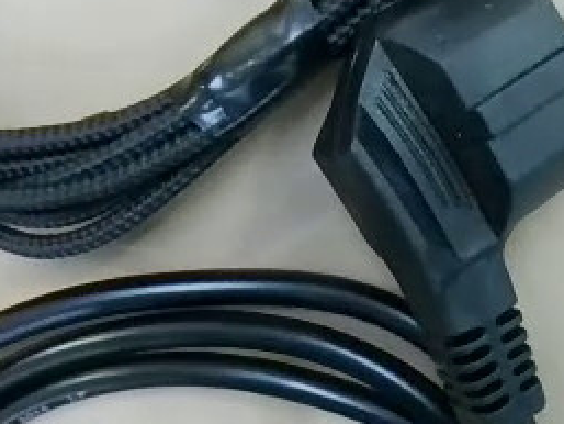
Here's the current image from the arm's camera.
camera to point column 113, row 115 distance pls -> about 13.3cm
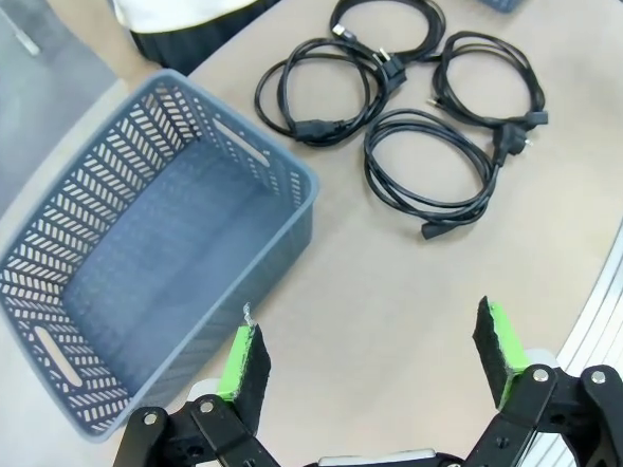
camera to point column 489, row 111 distance pls -> about 45.5cm
